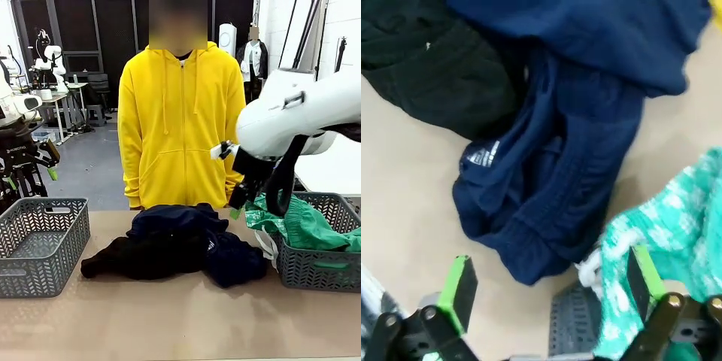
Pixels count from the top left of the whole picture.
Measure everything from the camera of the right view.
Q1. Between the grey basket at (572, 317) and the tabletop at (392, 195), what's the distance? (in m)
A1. Around 0.26 m.

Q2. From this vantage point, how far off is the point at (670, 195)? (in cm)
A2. The point at (670, 195) sits about 19 cm away.

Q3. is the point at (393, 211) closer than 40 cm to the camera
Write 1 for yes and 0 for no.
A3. 1

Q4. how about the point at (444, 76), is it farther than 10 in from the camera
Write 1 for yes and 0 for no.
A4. 0

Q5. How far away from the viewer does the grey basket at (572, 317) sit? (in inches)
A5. Maybe 10 in.

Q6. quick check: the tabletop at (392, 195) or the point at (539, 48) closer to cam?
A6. Going with the point at (539, 48).

